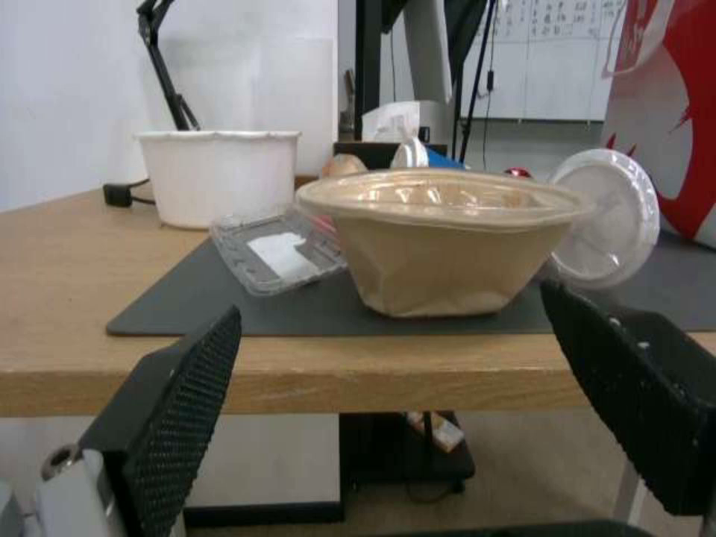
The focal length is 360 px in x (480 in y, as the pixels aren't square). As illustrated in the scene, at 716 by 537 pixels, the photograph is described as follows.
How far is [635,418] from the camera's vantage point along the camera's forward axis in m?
0.078

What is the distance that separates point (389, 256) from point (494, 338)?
0.074 meters

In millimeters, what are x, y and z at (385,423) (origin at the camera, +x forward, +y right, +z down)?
(1209, 86, 368)

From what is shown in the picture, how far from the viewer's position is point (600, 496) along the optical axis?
3.593 feet

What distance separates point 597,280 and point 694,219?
0.863 feet

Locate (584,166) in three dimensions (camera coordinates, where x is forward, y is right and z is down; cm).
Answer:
(27.0, 17.0, -6.3)

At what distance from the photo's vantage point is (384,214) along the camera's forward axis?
0.611 ft

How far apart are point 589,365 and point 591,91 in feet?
9.529

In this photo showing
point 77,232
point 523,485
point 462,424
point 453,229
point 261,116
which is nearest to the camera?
point 453,229

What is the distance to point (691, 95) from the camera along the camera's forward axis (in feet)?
1.383

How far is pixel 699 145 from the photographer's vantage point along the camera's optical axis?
414 millimetres

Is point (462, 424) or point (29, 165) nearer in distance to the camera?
point (29, 165)

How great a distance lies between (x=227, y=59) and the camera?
719 millimetres

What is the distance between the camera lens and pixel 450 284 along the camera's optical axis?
0.218 metres

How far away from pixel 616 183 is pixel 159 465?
305 mm

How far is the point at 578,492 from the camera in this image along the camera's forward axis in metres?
1.104

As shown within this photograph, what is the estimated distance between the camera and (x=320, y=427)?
93.8 centimetres

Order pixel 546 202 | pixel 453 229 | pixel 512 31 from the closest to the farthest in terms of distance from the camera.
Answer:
pixel 453 229 < pixel 546 202 < pixel 512 31

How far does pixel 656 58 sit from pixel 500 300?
43.7 centimetres

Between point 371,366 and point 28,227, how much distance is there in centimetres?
49.4

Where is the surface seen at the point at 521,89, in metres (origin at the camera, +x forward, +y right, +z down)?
(2.376, 1.077, -0.935)

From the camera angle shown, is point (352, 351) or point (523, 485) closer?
point (352, 351)

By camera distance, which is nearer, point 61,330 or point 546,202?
point 61,330
